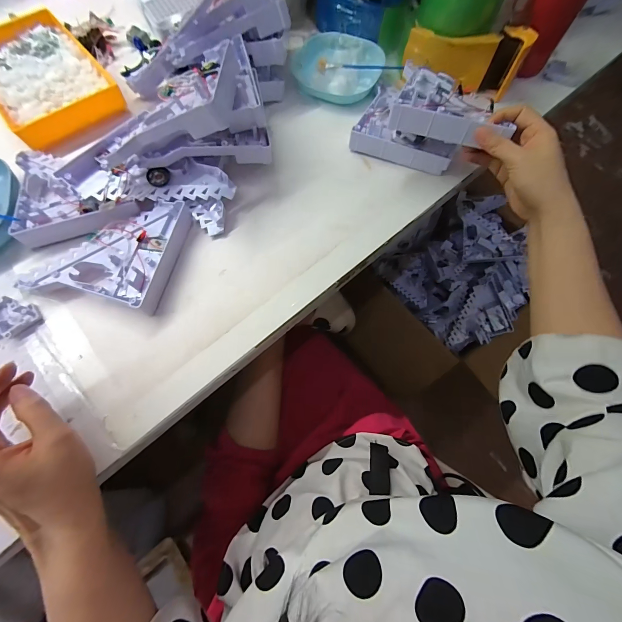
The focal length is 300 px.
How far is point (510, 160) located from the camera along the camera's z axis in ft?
1.044

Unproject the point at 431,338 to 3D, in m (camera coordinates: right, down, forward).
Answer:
(0.295, 0.068, 0.731)

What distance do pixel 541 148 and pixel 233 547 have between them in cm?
57.7

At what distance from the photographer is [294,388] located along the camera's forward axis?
525 mm

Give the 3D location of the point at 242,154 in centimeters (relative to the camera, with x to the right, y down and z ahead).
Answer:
(-8.4, -19.1, 36.4)

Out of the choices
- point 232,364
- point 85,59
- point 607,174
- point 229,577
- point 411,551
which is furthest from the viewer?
point 607,174

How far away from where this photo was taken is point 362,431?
0.431m

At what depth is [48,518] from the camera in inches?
8.98

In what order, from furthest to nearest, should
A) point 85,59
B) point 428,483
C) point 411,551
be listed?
point 85,59 → point 428,483 → point 411,551

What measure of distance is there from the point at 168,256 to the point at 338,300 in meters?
0.335

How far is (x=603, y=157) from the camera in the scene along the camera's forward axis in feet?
4.484

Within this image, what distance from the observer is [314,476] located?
39.7 centimetres

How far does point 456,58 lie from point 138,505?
1187 millimetres

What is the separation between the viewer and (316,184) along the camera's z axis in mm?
404

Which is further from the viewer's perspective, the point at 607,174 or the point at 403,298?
the point at 607,174

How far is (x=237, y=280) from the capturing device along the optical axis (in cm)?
34.6

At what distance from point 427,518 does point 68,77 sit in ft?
2.326

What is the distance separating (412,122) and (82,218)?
0.401 m

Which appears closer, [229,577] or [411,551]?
[411,551]

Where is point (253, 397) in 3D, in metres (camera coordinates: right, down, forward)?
(-0.096, 0.144, 0.495)

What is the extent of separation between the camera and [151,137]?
0.315 metres

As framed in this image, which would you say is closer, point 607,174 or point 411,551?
point 411,551

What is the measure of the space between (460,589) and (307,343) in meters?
0.398
